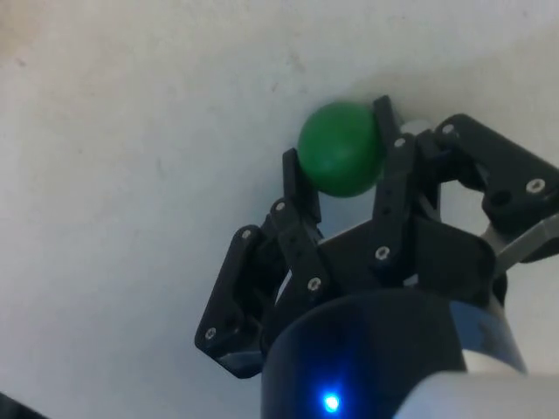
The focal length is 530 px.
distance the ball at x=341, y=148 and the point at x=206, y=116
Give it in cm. Around 8.4cm.
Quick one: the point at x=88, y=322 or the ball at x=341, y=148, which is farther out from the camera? It would be the point at x=88, y=322.
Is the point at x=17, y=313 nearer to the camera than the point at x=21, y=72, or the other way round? The point at x=21, y=72 is nearer the lens.
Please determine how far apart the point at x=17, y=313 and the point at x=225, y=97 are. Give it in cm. approx 25.4cm
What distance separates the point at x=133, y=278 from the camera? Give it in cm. Roughly 36.5cm.
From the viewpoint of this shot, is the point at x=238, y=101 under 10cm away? no
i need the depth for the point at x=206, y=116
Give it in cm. Around 27.3cm.
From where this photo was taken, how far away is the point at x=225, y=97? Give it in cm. It's about 26.5cm away.
